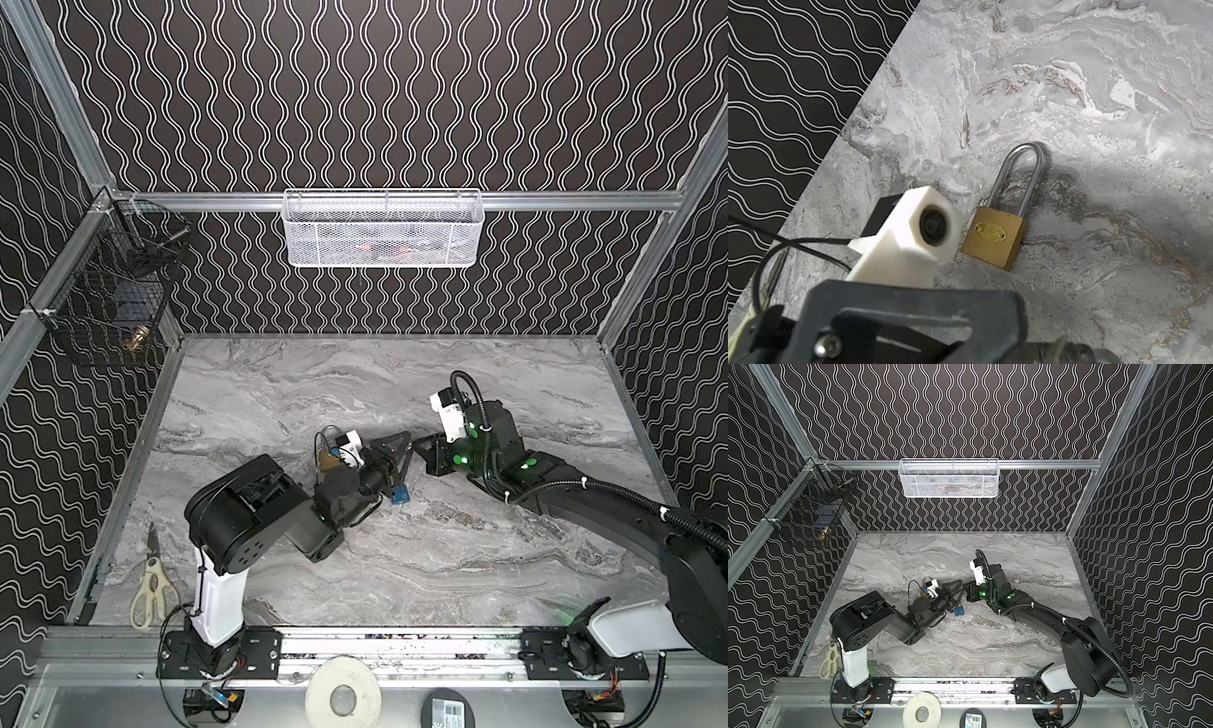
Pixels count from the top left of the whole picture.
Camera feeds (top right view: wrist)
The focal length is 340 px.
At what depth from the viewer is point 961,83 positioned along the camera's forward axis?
0.459 meters

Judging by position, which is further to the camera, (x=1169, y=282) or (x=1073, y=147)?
(x=1073, y=147)

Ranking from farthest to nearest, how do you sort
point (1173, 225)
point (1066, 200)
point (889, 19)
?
point (889, 19) > point (1066, 200) > point (1173, 225)

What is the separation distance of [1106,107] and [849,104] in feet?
1.726

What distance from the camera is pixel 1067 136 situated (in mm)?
308

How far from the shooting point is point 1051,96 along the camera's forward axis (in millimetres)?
344

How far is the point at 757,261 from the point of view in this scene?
650mm

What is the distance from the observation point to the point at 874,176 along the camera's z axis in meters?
0.490

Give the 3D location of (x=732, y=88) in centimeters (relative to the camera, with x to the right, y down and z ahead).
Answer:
(-33.7, -12.4, 58.9)

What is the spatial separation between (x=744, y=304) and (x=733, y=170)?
193 mm

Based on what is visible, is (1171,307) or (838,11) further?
(838,11)

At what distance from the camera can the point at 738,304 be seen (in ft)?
1.877

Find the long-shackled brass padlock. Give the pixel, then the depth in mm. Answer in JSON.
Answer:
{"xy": [993, 235], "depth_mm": 292}

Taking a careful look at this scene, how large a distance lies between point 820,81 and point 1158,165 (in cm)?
59.0

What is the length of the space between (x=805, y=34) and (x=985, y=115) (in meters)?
0.387

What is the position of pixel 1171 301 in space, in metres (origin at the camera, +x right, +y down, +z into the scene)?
(0.131, 0.073, 0.191)

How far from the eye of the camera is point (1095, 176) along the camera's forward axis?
26.9cm

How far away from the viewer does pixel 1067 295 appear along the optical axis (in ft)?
0.788
